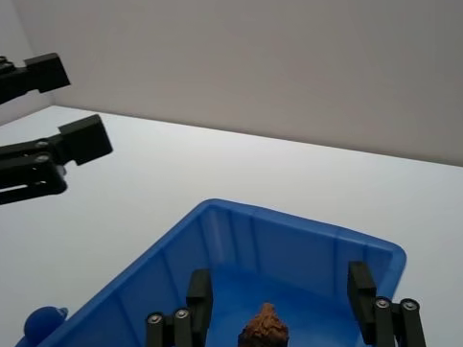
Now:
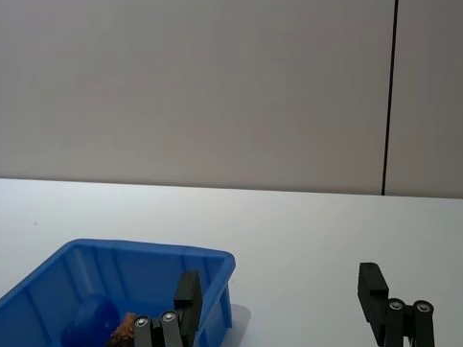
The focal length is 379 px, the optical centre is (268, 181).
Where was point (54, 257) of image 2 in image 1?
[189, 217]
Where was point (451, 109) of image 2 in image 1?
out of view
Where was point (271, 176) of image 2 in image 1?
[424, 144]
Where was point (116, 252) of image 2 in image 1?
[255, 221]
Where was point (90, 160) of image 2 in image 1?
[218, 106]
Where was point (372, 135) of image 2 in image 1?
out of view
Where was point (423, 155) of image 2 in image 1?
out of view
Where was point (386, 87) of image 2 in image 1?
out of view
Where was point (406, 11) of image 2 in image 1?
out of view
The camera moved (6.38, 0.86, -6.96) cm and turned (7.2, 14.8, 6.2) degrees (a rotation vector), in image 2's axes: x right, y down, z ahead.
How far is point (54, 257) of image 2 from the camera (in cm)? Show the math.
Match in image 1: (189, 217)
Lens distortion: small
With the camera's turn undone = (189, 217) rotated by (-7.2, -14.8, -6.2) degrees = (83, 287)
Disparity in y = 287 - 257 = 30 px
Pixels from centre = 287 - 181 = 106 px
Depth = (focal length · move down - pixels from centre · move ahead) / disparity = (379 · 0.86 - 106 · (-6.96)) / 30 = (325.94 - (-737.76)) / 30 = 1063.7 / 30 = 35.5 cm
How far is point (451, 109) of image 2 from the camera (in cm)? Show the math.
Match in image 1: out of view, so can't triangulate
Depth by eye ≈ 49.6 cm
